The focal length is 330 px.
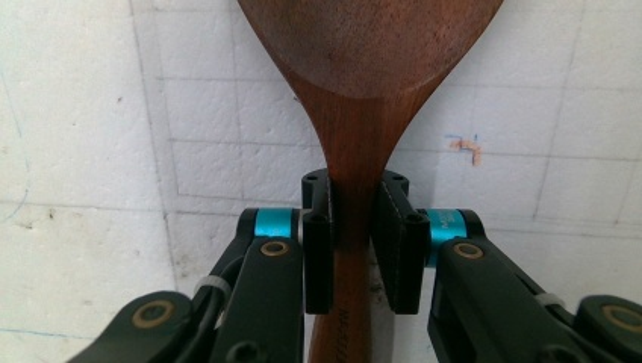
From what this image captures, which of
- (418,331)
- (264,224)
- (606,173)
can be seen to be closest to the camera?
(264,224)

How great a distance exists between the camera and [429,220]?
68 mm

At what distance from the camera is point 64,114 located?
0.363ft

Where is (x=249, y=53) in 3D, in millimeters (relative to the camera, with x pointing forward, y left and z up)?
(97, 21, 38)

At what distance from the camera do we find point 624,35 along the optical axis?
85 mm

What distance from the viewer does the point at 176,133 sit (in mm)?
108

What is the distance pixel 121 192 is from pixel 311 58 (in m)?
0.088

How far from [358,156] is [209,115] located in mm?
52

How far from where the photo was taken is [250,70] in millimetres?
99

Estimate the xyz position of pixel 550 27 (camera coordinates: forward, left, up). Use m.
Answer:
(0.087, -0.061, 0.041)

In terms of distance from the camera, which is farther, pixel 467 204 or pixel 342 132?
pixel 467 204

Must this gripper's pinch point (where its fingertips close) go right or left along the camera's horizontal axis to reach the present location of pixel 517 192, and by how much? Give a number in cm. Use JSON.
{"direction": "right", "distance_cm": 5.2}

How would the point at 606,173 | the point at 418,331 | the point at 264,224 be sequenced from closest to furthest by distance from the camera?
the point at 264,224
the point at 606,173
the point at 418,331

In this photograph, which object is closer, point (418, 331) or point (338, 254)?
point (338, 254)

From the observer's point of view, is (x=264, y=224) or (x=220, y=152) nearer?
(x=264, y=224)

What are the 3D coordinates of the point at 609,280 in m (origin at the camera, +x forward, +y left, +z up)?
(0.108, -0.096, -0.033)

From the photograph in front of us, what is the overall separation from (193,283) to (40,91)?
85 mm

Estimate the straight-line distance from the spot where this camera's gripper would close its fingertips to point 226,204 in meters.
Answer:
0.043

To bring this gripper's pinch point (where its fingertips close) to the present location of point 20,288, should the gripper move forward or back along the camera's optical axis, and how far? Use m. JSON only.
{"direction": "forward", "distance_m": 0.026}

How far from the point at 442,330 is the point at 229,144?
8.0 centimetres

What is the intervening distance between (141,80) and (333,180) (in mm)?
71

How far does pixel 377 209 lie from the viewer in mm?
85

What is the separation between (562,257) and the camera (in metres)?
0.107

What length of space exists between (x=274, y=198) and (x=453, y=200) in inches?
2.31

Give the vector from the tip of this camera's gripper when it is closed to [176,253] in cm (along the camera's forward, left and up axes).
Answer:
(1.1, 6.4, -2.0)

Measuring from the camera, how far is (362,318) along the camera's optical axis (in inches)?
3.55

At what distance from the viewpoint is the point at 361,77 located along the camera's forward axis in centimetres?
7.7
